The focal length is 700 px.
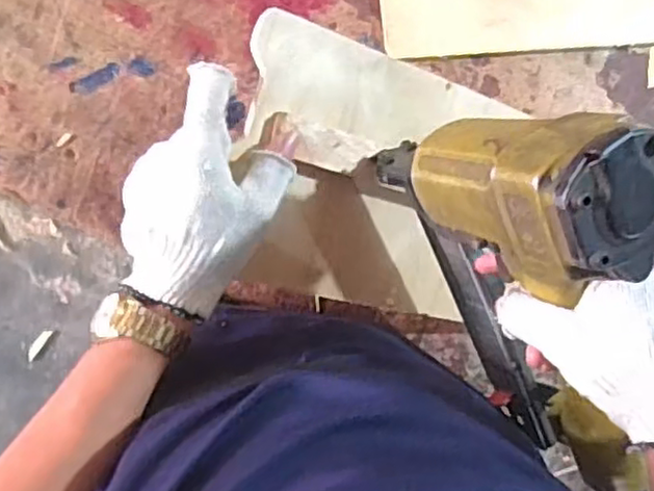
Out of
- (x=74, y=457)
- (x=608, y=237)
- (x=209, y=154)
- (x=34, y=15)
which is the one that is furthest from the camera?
(x=34, y=15)

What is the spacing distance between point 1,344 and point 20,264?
14.1 centimetres

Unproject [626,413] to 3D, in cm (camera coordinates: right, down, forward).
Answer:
(16.1, 9.0, 35.8)

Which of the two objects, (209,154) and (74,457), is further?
(209,154)

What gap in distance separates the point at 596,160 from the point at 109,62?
1.372 feet

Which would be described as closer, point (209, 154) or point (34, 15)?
point (209, 154)

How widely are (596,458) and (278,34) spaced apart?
0.347 meters

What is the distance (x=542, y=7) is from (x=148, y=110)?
1.126ft

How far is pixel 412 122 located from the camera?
54.0cm

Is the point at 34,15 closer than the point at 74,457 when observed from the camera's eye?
No

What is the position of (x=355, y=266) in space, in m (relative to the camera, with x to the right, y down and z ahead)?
(0.024, 0.017, 0.543)

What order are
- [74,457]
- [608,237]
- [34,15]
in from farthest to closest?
[34,15] → [74,457] → [608,237]

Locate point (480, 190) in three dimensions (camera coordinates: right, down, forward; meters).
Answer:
(0.080, -0.028, 0.353)

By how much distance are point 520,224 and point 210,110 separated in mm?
215

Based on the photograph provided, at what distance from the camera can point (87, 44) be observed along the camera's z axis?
58.0 centimetres

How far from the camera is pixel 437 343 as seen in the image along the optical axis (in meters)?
0.612

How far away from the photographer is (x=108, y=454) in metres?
0.386

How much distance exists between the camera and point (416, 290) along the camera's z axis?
0.562 m

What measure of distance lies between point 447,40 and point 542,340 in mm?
311

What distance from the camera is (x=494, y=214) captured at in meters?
0.351

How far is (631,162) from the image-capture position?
0.992ft

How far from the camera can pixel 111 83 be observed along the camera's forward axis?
0.582 metres
